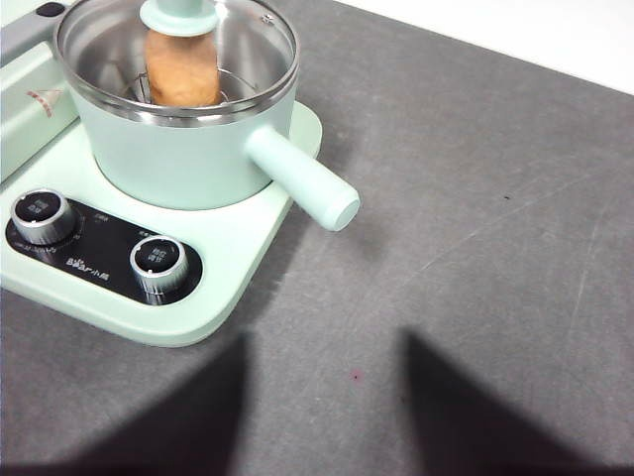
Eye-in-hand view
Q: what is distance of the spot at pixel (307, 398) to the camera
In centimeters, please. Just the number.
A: 31.9
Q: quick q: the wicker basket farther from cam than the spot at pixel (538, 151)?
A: no wicker basket in view
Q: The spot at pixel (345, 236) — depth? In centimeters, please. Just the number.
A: 40.9
